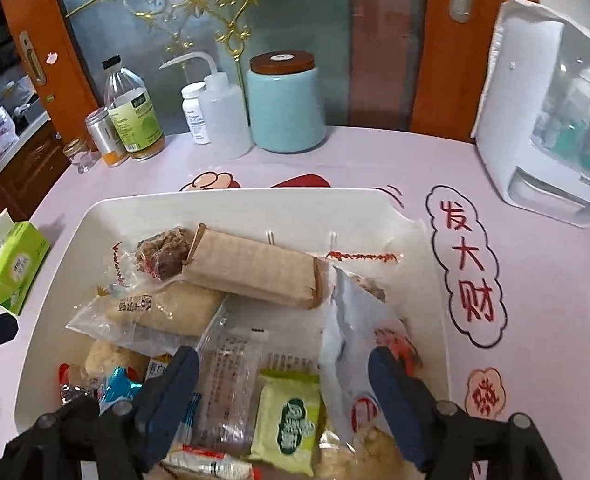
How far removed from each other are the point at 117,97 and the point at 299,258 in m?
0.382

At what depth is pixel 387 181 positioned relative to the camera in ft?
1.167

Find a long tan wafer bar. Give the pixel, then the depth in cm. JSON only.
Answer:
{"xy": [255, 275], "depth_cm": 23.9}

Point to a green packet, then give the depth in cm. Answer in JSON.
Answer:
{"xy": [290, 422], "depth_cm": 14.7}

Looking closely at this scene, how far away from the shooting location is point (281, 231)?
0.262 meters

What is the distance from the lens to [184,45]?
1.242 ft

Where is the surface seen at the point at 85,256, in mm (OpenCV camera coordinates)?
(-206, 10, 227)

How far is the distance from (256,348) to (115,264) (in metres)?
0.149

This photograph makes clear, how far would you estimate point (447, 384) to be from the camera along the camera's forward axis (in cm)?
12.6

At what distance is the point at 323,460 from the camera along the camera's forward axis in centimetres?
14.3

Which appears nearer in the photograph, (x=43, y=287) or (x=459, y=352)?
(x=459, y=352)

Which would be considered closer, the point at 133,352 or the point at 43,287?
the point at 133,352

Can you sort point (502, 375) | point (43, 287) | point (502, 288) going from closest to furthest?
point (502, 375), point (502, 288), point (43, 287)

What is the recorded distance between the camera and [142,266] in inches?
8.73

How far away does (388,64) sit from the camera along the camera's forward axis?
1.271 ft

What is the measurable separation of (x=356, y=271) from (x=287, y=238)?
2.84 inches

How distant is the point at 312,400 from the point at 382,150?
35.9 centimetres

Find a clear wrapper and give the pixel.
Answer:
(231, 387)

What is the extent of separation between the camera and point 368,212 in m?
0.235

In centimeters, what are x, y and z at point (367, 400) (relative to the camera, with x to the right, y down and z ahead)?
(3.6, 7.5, 11.7)
